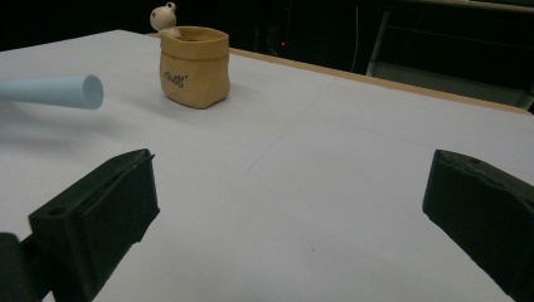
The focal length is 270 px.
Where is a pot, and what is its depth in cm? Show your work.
Pixel: (193, 64)
Edge pixels: (160, 60), (227, 48)
Span in the image = sqrt((227 - 160)**2 + (60 - 48)**2) = 68 px
Real span ~ 7.7 cm
Depth = focal length * real span / span in the image = 270 * 7.7 / 68 = 30.6 cm
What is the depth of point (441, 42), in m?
1.40
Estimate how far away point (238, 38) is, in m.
1.47
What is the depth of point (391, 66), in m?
1.55
